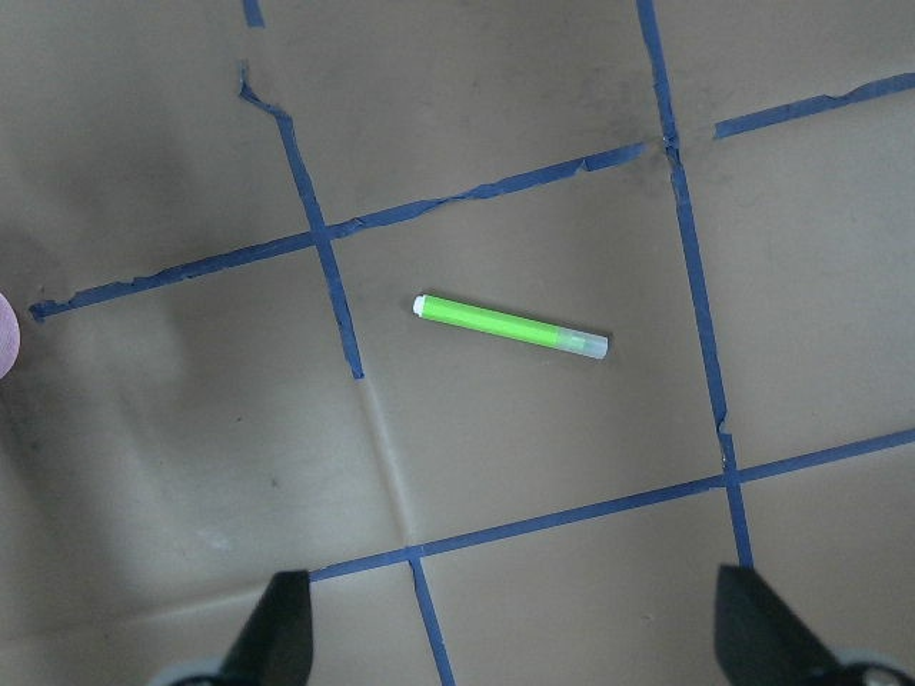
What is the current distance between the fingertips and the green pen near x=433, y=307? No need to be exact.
Around 29 centimetres, I'd say.
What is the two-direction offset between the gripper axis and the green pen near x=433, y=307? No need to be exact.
Move the gripper 3 centimetres left and 6 centimetres up.
